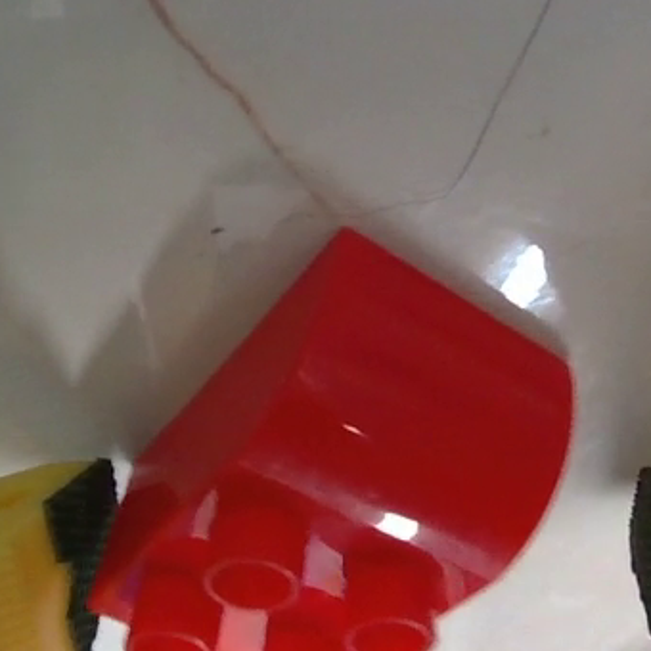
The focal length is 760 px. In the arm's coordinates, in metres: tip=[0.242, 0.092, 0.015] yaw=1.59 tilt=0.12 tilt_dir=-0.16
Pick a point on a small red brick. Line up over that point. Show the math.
Small red brick: at (343, 445)
Where the gripper would land: (378, 502)
Gap right in the image ≈ -0.003 m
Gap up in the image ≈ 0.027 m
Image right, in the arm's axes = (cos(yaw), sin(yaw)) = (cos(1.59), sin(1.59)) = (-0.019, 1.000)
Image up, in the arm's axes = (-sin(yaw), cos(yaw)) = (-1.000, -0.019)
Move = gap right · image right + gap up · image up = -0.003 · (-0.019, 1.000) + 0.027 · (-1.000, -0.019) = (-0.027, -0.004) m
Goal = tip + move = (0.242, 0.092) + (-0.027, -0.004) = (0.215, 0.088) m
Length of the move = √((-0.027)² + (-0.004)²) = 0.027 m
Lined up to begin with (within 0.02 m)? 0.027 ≥ 0.02, so no
